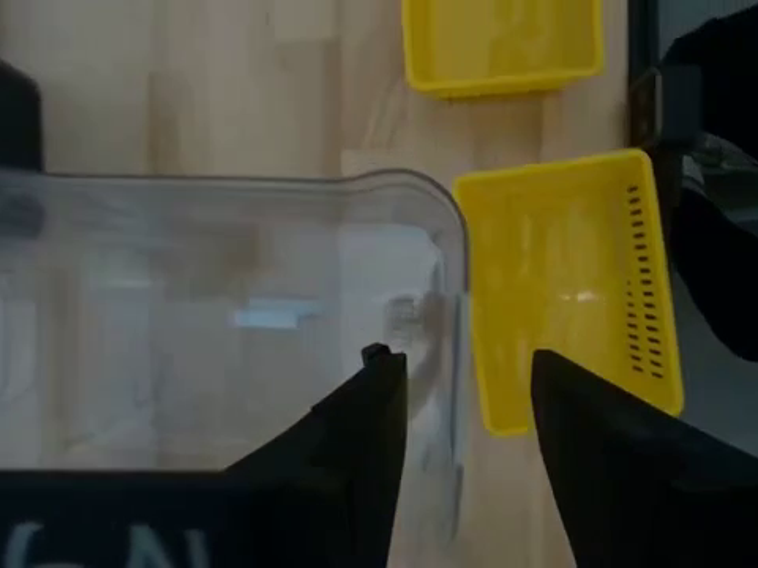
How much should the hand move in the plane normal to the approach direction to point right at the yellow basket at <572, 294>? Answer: In the gripper frame, pointing the fingers straight at the yellow basket at <572, 294> calls for a shift of 9.2 cm right and 7.4 cm down.
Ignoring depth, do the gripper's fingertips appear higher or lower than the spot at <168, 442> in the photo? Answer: The gripper's fingertips are higher in the photo.
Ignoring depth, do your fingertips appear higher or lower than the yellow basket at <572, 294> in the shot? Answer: The fingertips are lower in the shot.
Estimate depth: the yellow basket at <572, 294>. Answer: Maybe 36.9 cm.
